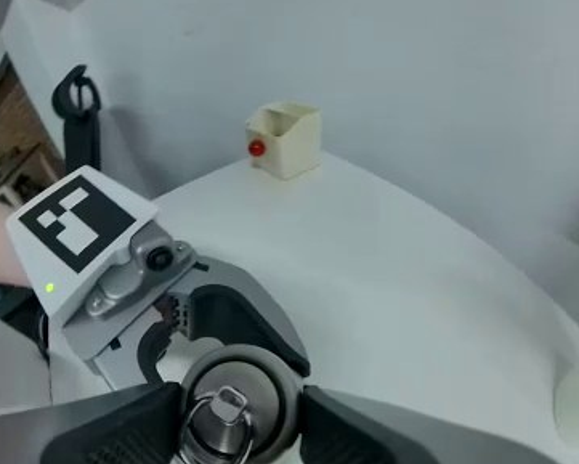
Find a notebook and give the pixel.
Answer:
This photo doesn't show any notebook.
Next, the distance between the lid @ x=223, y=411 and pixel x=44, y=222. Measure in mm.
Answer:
About 150 mm.
